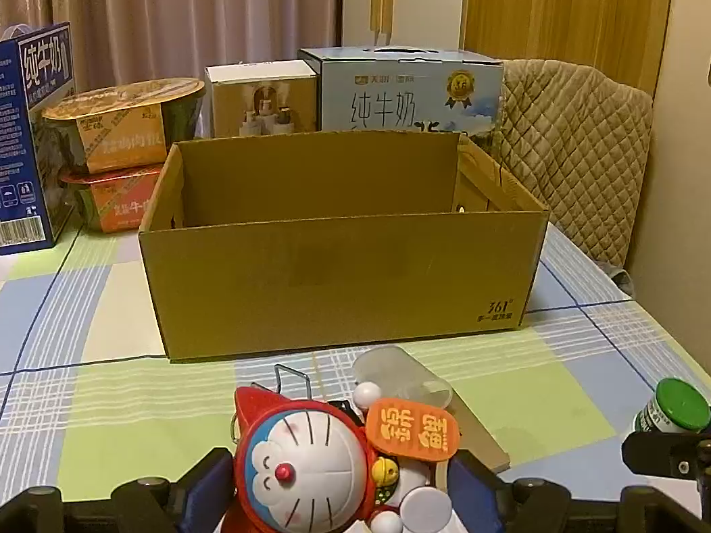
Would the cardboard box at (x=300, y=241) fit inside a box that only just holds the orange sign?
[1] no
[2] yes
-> 1
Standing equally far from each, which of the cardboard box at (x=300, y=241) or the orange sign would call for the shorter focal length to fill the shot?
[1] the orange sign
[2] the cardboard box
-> 2
